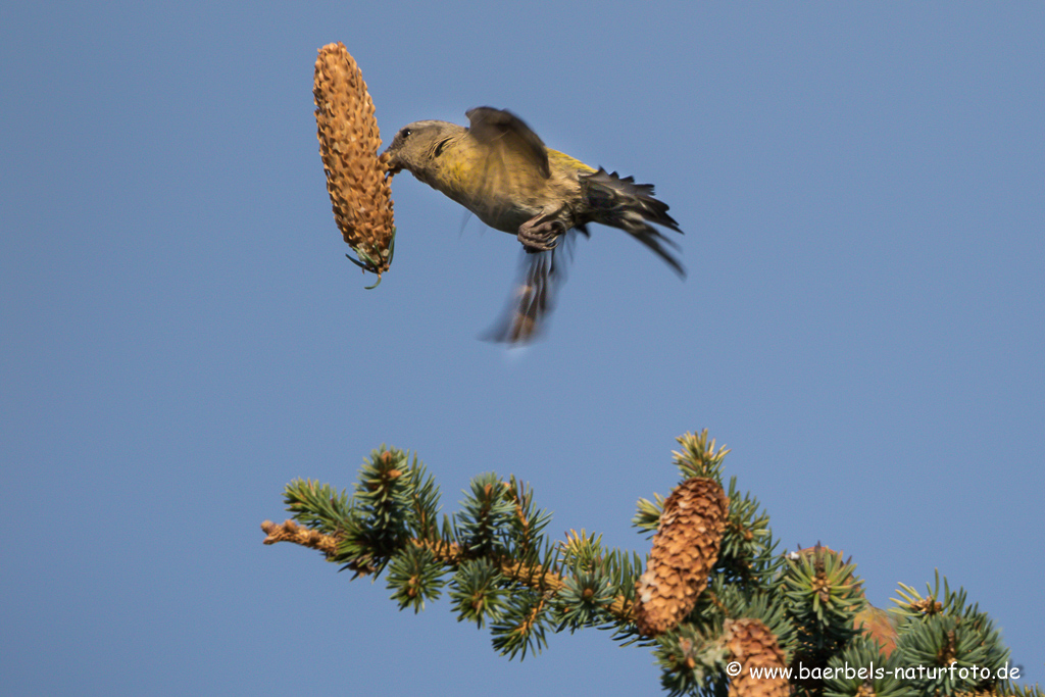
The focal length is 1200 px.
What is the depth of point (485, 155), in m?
0.689
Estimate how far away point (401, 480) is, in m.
0.494
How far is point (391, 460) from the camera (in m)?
0.492
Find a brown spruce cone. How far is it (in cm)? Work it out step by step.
Pixel: (352, 157)
Edges: (330, 44), (378, 274)
Size in pixels = sqrt((378 - 330)^2 + (274 - 44)^2) = 235 px
Actual size ≈ 11.5 cm
Depth = focal length * actual size / size in pixels = 1200 * 11.5 / 235 = 58.7 cm
